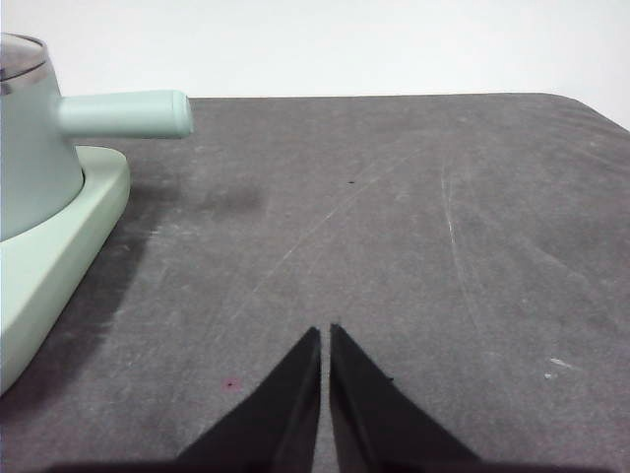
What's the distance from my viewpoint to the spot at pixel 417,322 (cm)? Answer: 28.9 centimetres
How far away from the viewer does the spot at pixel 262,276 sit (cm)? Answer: 32.6 centimetres
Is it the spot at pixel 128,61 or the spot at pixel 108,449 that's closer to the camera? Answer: the spot at pixel 108,449
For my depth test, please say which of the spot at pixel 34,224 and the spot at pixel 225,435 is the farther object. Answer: the spot at pixel 34,224
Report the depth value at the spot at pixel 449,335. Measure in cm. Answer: 28.1 centimetres
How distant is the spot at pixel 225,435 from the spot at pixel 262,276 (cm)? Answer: 25.5 centimetres
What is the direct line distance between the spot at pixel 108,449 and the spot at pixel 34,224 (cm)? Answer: 14.8 centimetres
